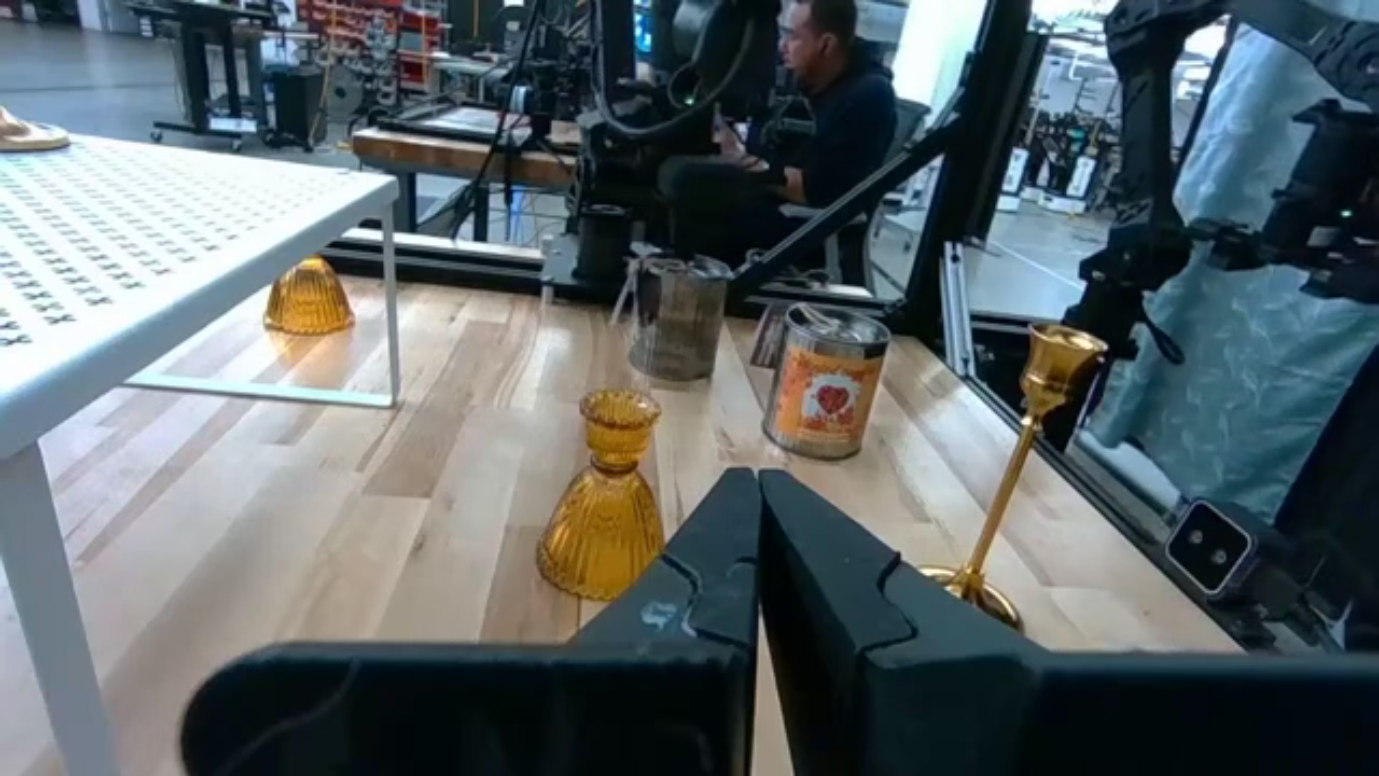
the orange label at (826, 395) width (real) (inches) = 2.6
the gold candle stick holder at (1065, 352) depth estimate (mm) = 300
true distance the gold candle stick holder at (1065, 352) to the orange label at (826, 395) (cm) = 20.3
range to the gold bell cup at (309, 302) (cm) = 57.9
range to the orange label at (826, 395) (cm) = 49.1
